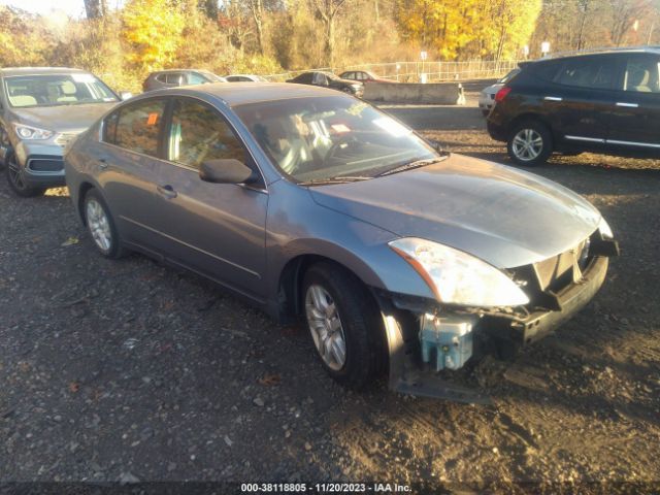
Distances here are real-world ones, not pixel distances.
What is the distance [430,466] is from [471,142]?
9.57m

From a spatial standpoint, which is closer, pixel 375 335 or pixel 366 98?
pixel 375 335

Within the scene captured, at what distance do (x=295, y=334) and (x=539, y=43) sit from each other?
60.6m

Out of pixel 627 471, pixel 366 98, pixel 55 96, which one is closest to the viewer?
pixel 627 471

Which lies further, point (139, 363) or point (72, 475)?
point (139, 363)

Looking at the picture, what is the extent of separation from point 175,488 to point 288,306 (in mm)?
1273

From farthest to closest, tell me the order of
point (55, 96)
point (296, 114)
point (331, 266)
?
point (55, 96) > point (296, 114) > point (331, 266)

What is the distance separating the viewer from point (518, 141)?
8.70 metres

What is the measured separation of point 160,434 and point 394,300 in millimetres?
1427

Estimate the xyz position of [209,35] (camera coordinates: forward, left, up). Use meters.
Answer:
(32.88, 7.28, 12.84)

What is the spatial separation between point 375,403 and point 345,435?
30 centimetres

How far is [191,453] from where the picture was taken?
107 inches

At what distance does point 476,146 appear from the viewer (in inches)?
422

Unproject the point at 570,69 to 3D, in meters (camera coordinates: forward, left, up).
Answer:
(8.18, -3.63, 2.68)

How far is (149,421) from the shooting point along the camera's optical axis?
9.77 ft

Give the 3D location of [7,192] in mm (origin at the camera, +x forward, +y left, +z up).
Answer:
(8312, 4935, 845)

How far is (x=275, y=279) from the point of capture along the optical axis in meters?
3.36

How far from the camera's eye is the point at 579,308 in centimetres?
300

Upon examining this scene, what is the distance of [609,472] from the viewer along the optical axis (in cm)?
245

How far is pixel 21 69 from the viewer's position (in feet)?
29.2

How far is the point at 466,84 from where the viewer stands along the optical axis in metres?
38.8

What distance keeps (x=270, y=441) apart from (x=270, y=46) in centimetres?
3880

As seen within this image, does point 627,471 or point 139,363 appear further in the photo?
point 139,363
